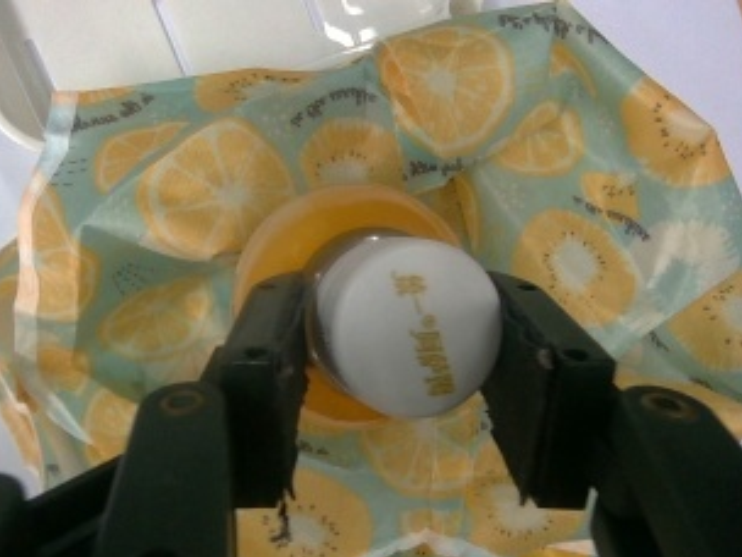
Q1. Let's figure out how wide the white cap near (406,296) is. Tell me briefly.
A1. The breadth of the white cap near (406,296) is about 31 millimeters.

